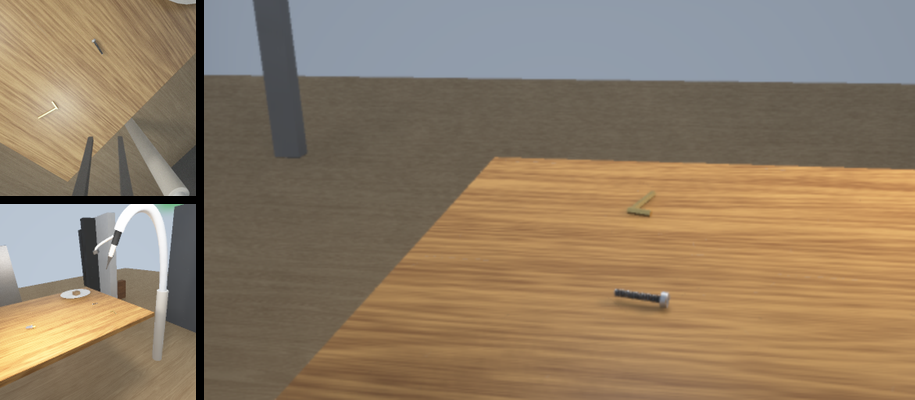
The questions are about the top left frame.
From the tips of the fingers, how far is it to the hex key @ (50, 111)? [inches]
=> Around 11 inches, I'd say.
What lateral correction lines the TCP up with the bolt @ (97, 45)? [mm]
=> 28 millimetres left.
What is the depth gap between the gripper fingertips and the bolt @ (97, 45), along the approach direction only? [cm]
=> 27 centimetres from the fingertips.
